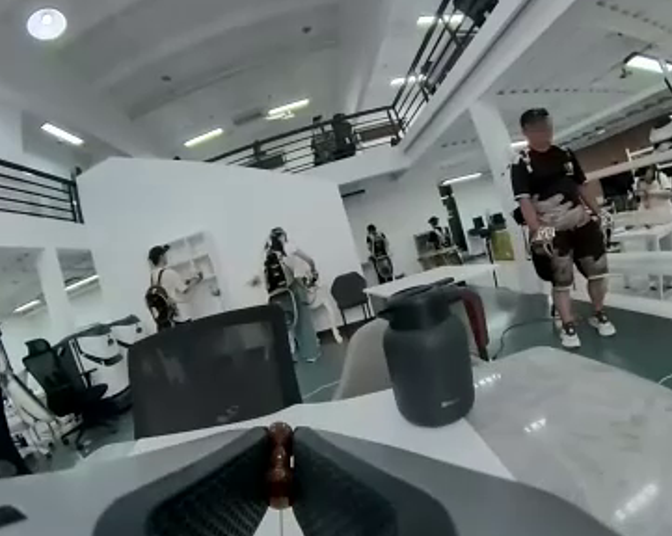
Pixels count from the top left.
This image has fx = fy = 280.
How far into the scene is the point at (x=220, y=281), counting from the camera?
=> Roughly 348 centimetres.
Nearer to camera: the point at (x=235, y=196), or the point at (x=222, y=62)?
=> The point at (x=235, y=196).
What distance separates the point at (x=443, y=226) from the camera?
=> Roughly 561 centimetres.
Any idea how far the point at (x=349, y=311) is from the point at (x=220, y=281)?
=> Roughly 175 centimetres.
